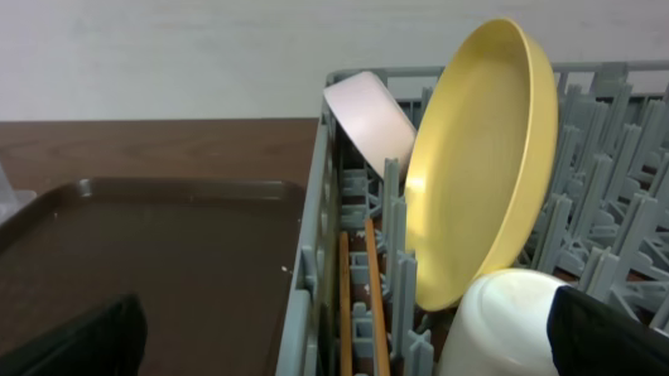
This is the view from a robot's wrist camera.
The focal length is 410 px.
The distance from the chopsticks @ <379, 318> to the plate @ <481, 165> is 128 millimetres.
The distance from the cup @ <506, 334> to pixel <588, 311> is 85 millimetres.
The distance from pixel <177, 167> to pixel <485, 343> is 436 millimetres.
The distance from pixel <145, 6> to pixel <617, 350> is 624 millimetres.
